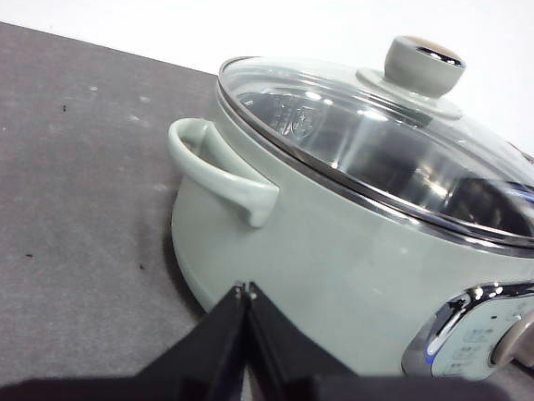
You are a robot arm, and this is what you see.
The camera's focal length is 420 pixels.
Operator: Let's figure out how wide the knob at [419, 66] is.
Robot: Looks like 4.3 centimetres.
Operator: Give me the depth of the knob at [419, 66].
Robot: Somewhere near 24.0 centimetres.
